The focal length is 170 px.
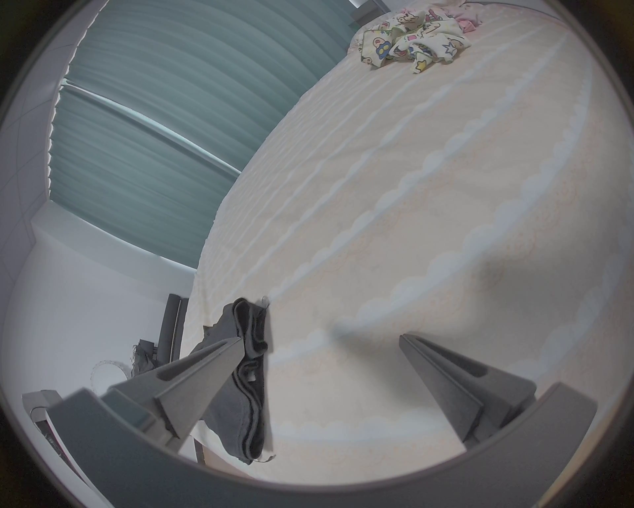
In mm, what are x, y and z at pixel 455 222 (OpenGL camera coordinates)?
(94, 21, -95)

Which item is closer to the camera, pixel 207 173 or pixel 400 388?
pixel 400 388

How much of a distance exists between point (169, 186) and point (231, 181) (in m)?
0.67

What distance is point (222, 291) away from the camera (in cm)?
37.5

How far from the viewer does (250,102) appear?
40.58 inches

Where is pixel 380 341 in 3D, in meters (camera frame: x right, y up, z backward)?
(0.043, -0.058, -0.103)

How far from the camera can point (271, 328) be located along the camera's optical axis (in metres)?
0.19

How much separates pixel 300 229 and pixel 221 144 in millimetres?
1566

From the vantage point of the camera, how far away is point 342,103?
0.31 metres

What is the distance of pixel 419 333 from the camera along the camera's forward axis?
0.09m

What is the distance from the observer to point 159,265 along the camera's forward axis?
5.705 feet

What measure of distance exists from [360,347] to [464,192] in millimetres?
134

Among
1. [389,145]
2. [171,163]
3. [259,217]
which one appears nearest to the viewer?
[389,145]

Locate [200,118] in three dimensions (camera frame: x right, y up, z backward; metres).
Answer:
(-0.942, 1.108, -0.994)

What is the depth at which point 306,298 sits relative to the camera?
170 mm

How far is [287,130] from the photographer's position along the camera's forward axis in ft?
1.95

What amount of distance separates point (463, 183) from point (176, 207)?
2.17 metres

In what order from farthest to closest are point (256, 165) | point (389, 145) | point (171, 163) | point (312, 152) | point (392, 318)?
1. point (171, 163)
2. point (256, 165)
3. point (312, 152)
4. point (389, 145)
5. point (392, 318)

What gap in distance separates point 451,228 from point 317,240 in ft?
0.43

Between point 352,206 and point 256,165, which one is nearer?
point 352,206

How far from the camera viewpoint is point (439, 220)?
4.09 inches

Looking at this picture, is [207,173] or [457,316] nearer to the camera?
[457,316]

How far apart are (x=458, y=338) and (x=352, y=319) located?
74mm
